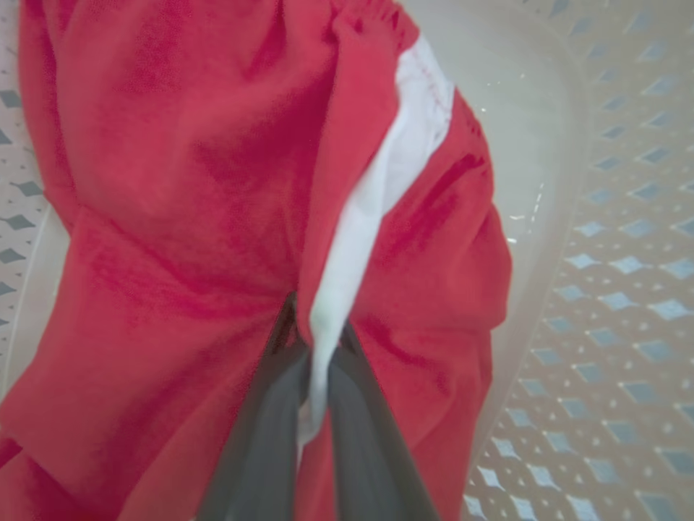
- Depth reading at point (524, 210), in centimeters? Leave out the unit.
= 14.3
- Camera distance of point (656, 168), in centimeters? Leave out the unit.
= 10.9
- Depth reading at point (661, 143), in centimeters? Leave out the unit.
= 10.7
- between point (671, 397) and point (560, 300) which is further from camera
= point (560, 300)
